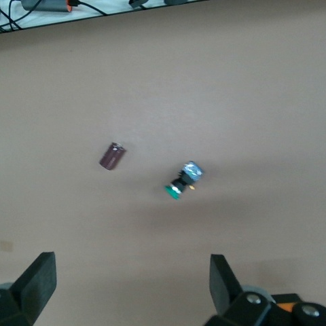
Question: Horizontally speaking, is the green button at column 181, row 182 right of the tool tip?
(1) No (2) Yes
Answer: 2

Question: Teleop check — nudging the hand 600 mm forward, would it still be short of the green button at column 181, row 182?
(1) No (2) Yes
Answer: 1

